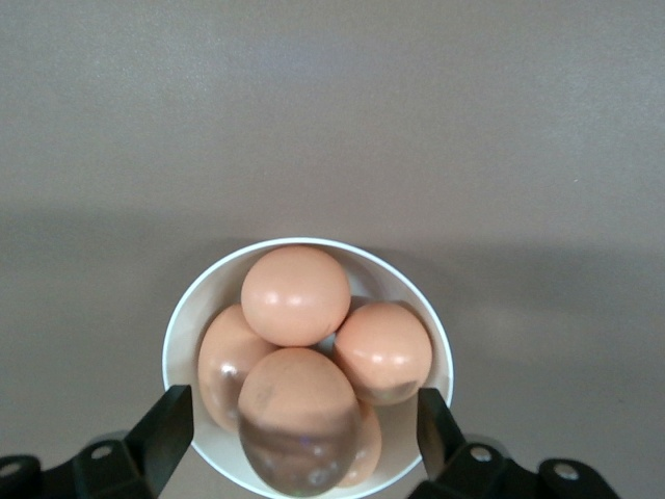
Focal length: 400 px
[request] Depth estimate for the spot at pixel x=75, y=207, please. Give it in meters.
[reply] 0.201 m
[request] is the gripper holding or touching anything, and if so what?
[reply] the gripper's fingers are on either side of the white bowl and look to be at or touching its edges.
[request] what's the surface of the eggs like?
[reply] smooth and slightly shiny
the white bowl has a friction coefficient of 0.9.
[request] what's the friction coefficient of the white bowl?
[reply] the white bowl's friction coefficient is 0.9.
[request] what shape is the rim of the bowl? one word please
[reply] round
